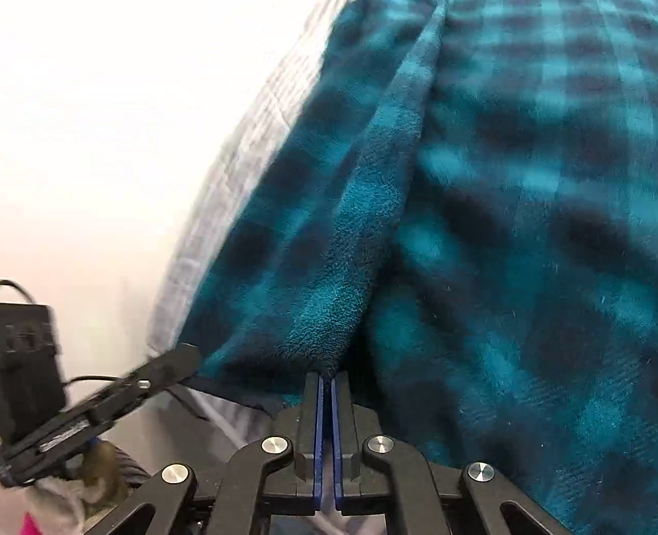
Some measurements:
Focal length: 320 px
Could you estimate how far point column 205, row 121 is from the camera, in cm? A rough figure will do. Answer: approximately 44cm
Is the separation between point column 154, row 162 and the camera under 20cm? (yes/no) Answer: no
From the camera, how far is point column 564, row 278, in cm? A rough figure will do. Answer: approximately 11cm
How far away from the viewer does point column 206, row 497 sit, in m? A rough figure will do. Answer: approximately 0.06m
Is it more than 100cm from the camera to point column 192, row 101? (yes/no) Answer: no
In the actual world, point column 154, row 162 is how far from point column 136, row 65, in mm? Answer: approximately 163mm
